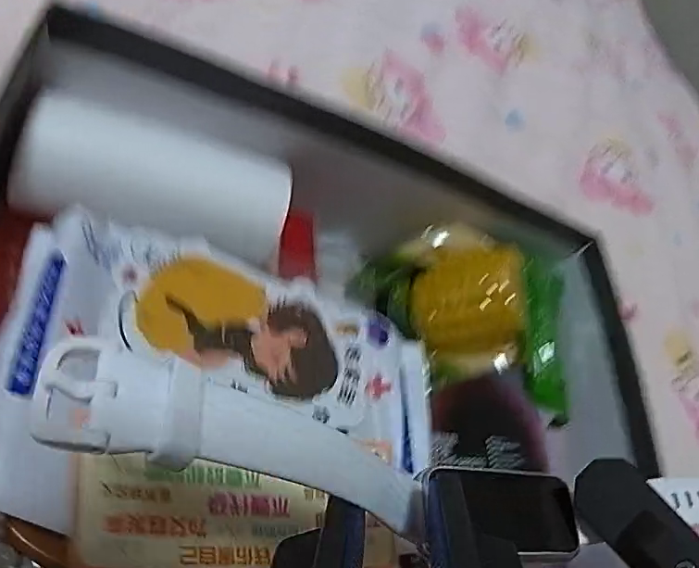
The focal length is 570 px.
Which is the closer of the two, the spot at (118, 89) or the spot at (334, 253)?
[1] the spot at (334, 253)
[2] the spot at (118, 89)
2
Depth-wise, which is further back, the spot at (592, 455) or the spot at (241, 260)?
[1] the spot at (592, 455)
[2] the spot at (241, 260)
1
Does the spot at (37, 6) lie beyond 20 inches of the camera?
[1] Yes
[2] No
2
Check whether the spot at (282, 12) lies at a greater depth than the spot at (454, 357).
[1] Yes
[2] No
1
